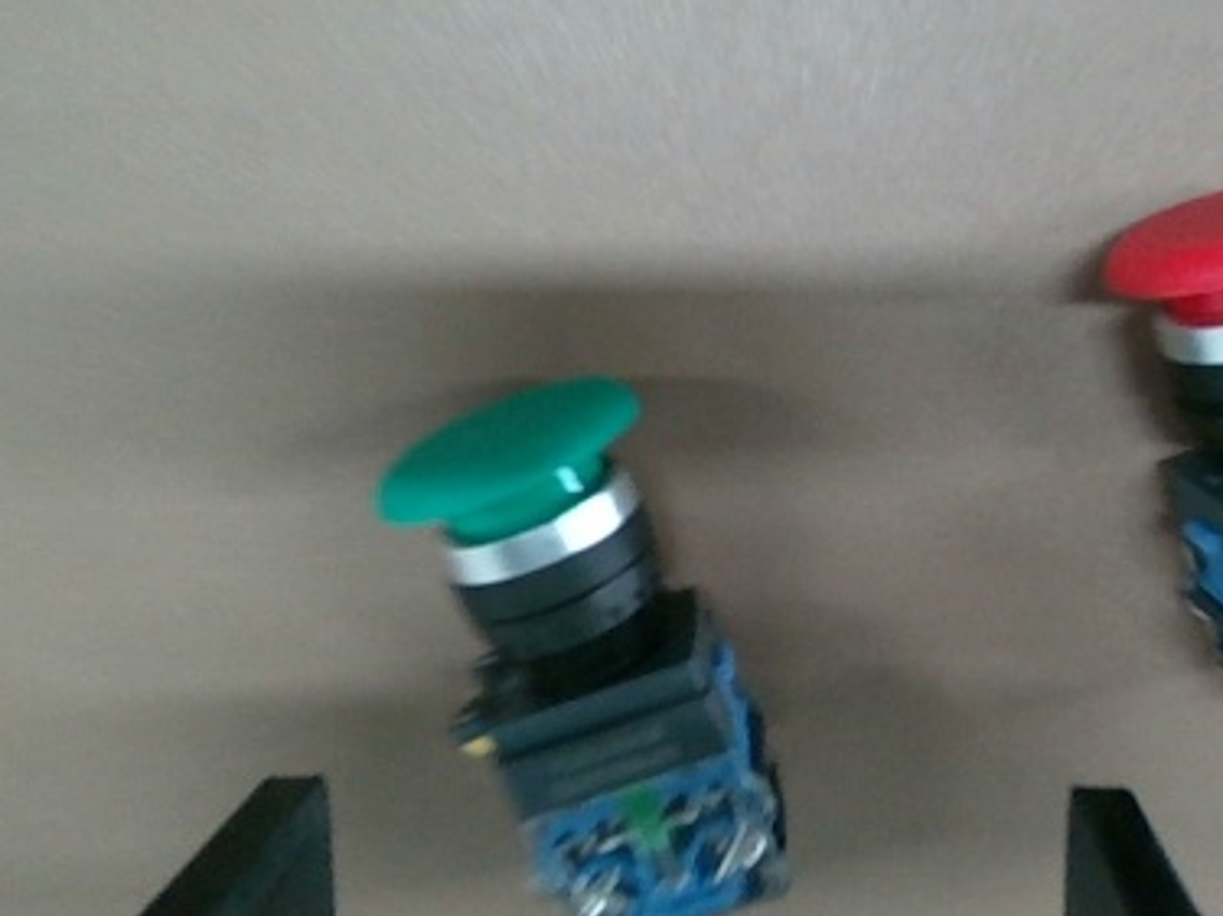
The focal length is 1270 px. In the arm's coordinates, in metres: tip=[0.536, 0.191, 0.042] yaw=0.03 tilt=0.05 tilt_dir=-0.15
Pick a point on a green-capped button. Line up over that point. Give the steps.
Green-capped button: pixel (520, 454)
Spot straight below the gripper: (711, 755)
Gap right in the picture ≈ -0.026 m
Gap up in the picture ≈ 0.045 m
Picture right, in the arm's axes = (cos(yaw), sin(yaw)) = (cos(0.03), sin(0.03)) = (1.000, 0.030)
Picture up, in the arm's axes = (-sin(yaw), cos(yaw)) = (-0.030, 1.000)
Move = gap right × picture right + gap up × picture up = -0.026 × (1.000, 0.030) + 0.045 × (-0.030, 1.000) = (-0.027, 0.044) m
Goal = tip + move = (0.536, 0.191) + (-0.027, 0.044) = (0.509, 0.235) m
Distance to move = √((-0.027)² + 0.044²) = 0.052 m
Lined up already (within 0.02 m)? 0.052 ≥ 0.02, so no
